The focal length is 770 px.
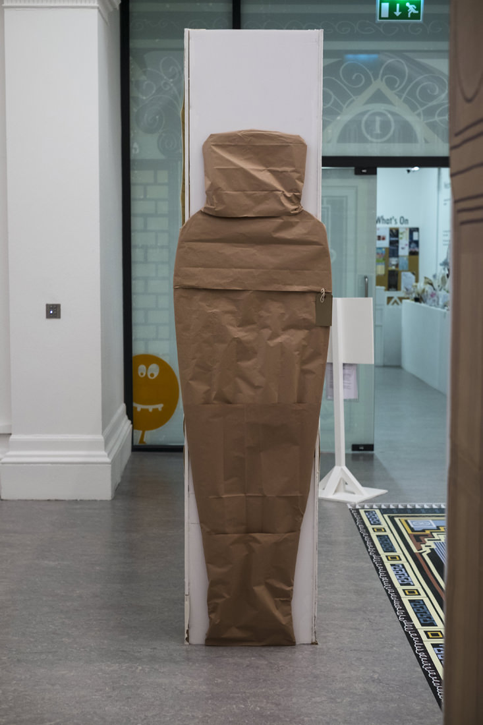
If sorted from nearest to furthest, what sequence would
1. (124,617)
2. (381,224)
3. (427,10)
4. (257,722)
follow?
(257,722), (124,617), (427,10), (381,224)

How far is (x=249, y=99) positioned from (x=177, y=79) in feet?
10.8

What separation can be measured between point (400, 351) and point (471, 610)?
10.2 m

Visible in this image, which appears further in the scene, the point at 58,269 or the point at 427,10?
the point at 427,10

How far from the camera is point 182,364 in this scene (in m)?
2.43

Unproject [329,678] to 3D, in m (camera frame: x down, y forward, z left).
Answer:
(0.98, 2.38, -0.27)

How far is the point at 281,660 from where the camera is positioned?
249 centimetres

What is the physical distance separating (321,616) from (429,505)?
1595mm

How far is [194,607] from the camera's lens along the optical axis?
258cm

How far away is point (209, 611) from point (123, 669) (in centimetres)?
32

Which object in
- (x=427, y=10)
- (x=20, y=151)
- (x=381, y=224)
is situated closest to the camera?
(x=20, y=151)

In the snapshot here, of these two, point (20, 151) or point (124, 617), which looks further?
point (20, 151)

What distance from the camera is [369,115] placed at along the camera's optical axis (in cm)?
543

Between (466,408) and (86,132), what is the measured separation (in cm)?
401

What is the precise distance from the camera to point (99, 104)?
4312 mm

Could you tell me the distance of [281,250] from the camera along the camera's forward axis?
2396 millimetres

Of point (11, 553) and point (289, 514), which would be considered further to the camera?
point (11, 553)

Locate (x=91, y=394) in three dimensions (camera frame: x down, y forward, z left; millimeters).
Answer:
(183, 4418, 862)

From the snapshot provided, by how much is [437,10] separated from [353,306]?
2.39 meters

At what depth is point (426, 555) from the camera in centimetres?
349

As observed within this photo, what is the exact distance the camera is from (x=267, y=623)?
2555 mm

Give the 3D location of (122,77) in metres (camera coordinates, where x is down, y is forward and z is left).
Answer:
(-2.00, 5.41, 0.83)

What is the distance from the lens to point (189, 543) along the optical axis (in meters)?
2.55
